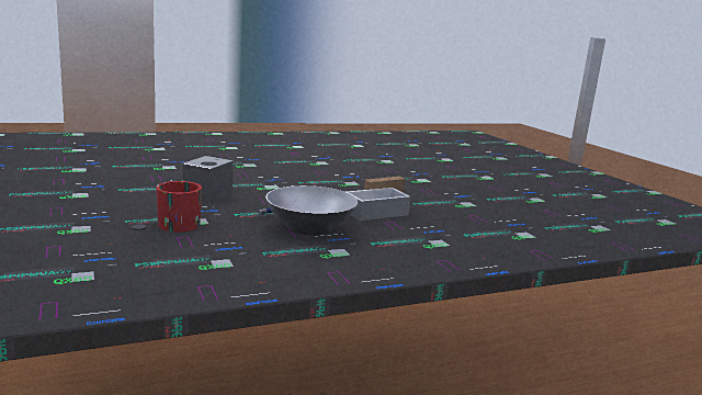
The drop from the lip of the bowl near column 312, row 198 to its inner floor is 1.8 inches.
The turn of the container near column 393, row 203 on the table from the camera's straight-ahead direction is 59 deg.
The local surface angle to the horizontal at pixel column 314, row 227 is 47 deg.
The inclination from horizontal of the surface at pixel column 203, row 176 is 90 deg.
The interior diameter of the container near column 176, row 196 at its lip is 2.5 inches.
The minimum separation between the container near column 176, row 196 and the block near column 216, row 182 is 3.6 inches.
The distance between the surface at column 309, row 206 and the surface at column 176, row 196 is 9.7 inches.
